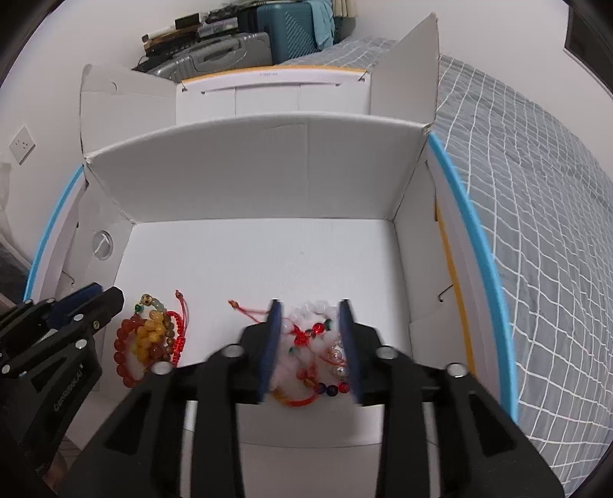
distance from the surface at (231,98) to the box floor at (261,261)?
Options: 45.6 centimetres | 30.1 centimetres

30.1 centimetres

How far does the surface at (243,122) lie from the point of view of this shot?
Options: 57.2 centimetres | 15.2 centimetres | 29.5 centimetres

15.2 centimetres

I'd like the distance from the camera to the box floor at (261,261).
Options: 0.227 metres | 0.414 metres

0.227 metres

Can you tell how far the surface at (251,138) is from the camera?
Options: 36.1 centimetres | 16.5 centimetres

16.5 centimetres

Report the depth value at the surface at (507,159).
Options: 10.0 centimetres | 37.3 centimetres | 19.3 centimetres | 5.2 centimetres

37.3 centimetres

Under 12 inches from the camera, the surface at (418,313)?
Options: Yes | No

Yes

